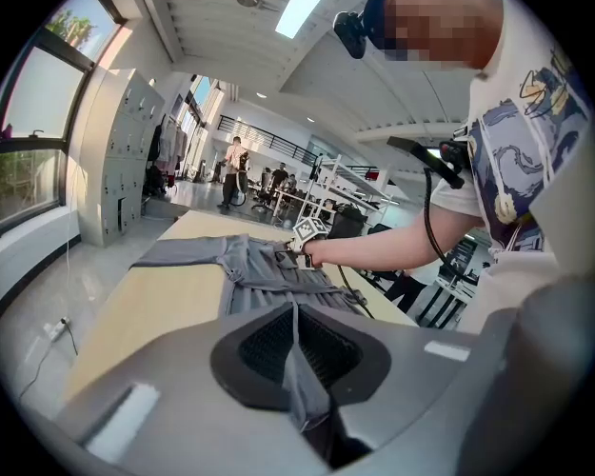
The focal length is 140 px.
Would you say point x=169, y=157 sits under 400 cm away from the camera? Yes or no?
Answer: yes
What distance is point x=196, y=236 from the camera at in centimeters?
Answer: approximately 54 cm
What is the distance between the camera and point x=168, y=170 in centimeters?
Answer: approximately 217 cm
